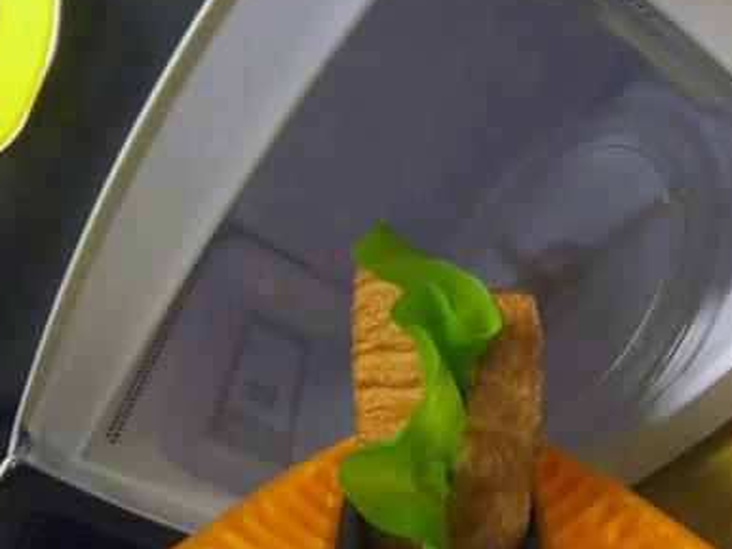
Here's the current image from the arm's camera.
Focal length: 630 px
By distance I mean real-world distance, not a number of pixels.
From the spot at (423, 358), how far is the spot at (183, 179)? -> roughly 2.9 inches
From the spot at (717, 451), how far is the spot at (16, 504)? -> roughly 11.0 inches
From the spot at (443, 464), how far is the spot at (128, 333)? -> roughly 4.2 inches
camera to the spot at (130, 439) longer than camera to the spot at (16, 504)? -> yes
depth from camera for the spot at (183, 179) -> roughly 5.4 inches
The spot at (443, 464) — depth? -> roughly 4.1 inches
